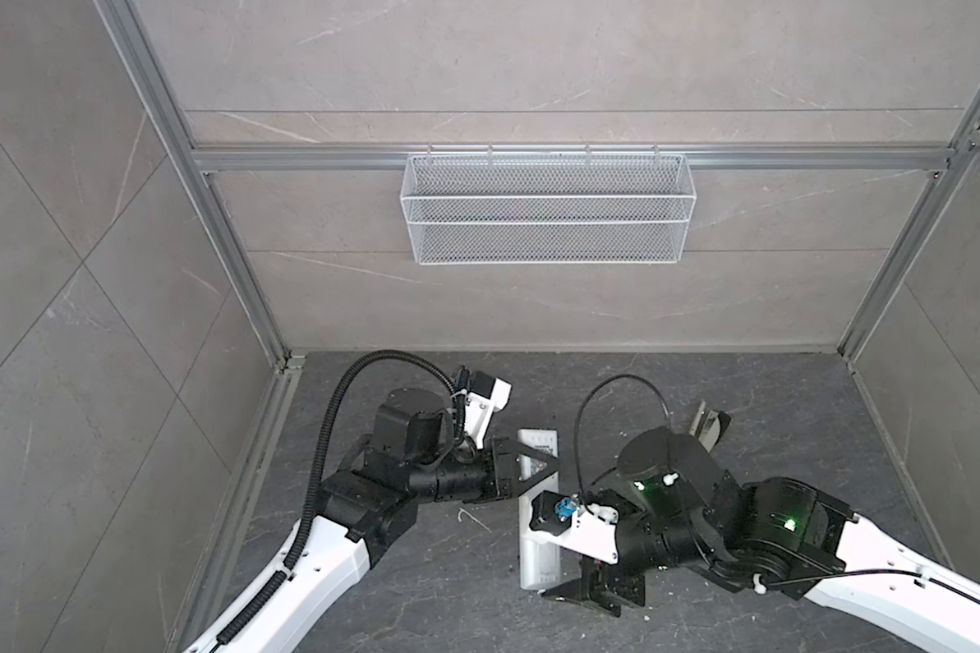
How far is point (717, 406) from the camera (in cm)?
113.7
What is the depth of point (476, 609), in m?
0.892
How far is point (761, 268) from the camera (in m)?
1.117
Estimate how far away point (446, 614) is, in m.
0.889
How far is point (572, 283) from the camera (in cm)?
114.5
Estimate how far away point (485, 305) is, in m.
1.181
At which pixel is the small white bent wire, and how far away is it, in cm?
(461, 509), 99.9 cm
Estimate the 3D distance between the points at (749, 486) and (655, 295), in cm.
70.8
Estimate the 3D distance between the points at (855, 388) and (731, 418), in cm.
32.7
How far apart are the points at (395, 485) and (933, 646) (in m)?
0.460
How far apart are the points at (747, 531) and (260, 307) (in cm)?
101.8
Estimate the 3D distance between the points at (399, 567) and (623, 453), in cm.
55.4
